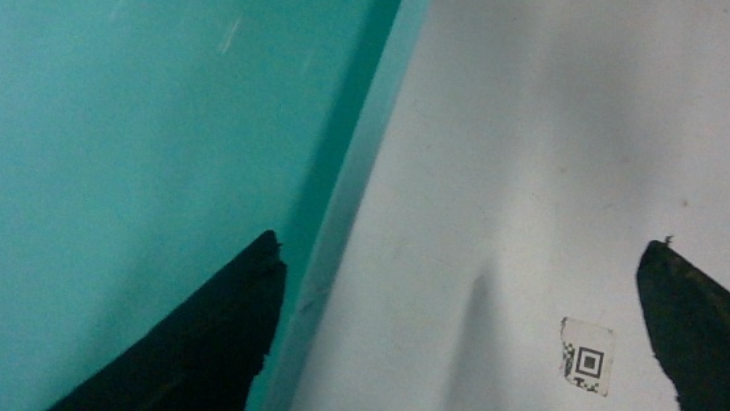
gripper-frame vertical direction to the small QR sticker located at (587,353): Down.
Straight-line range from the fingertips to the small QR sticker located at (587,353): 8.8 centimetres.
